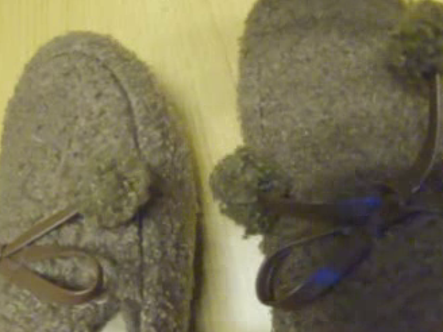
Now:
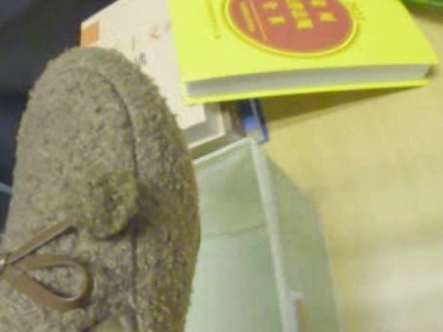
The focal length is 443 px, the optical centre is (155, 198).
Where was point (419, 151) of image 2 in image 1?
[93, 0]
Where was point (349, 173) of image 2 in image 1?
out of view
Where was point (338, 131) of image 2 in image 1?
out of view
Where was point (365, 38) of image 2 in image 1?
out of view
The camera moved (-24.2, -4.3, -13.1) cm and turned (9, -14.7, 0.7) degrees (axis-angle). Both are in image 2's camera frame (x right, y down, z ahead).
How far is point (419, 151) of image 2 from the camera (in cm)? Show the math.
In image 1: (93, 0)
Lens distortion: too large to triangulate
Estimated depth ≈ 39.1 cm
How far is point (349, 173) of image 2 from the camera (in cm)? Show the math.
In image 1: out of view, so can't triangulate
Estimated depth ≈ 43.3 cm
